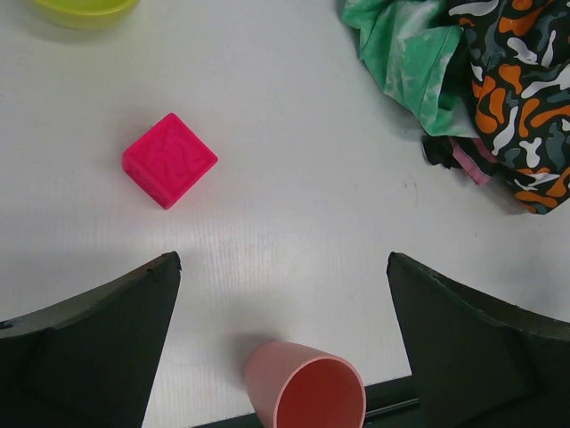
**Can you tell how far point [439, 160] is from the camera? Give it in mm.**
452 mm from the camera.

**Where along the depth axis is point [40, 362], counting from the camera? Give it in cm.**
6.5 cm from the camera.

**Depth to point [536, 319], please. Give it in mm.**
79 mm, roughly.

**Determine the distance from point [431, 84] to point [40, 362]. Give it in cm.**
Roughly 40.2 cm.

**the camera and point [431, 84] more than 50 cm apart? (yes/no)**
no

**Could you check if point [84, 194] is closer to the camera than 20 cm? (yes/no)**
no

